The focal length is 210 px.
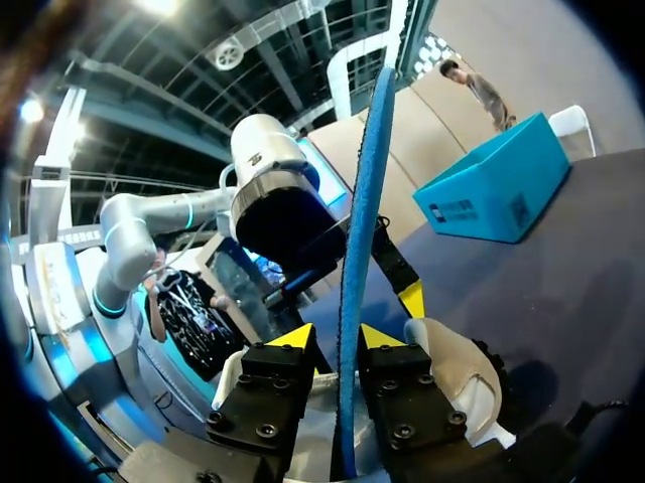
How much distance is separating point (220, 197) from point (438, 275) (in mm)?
590

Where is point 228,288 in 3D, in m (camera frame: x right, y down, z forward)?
(-1.364, 0.511, 2.384)

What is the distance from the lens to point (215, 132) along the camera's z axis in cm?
397.1

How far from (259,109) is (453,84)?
4428 mm

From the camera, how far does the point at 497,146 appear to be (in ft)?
1.42

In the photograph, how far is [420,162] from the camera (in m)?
2.00

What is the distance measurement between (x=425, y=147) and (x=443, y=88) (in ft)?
2.69

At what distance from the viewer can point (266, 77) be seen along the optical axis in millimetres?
3405

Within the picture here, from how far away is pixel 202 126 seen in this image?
355.9cm

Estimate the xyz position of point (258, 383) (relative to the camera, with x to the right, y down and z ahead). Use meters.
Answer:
(-0.030, 0.052, 0.065)

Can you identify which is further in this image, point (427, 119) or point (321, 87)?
point (321, 87)

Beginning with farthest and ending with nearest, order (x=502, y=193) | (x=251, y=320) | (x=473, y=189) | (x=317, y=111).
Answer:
(x=317, y=111) > (x=251, y=320) > (x=473, y=189) > (x=502, y=193)

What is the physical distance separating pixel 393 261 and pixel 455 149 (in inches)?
96.93

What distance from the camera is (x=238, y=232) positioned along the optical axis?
0.14 m

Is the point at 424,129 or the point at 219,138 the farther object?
the point at 219,138

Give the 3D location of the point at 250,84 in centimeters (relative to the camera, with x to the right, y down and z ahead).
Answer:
(-189.4, -358.7, 332.8)

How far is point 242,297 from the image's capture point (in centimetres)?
238.5

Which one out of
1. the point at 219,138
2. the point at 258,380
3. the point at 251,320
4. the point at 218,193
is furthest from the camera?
the point at 219,138

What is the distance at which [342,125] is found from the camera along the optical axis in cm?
192.2

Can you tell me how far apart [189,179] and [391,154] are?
508.9cm

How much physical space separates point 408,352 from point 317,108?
595.2 cm

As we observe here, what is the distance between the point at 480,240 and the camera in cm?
35.7

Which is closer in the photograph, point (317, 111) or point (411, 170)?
point (411, 170)
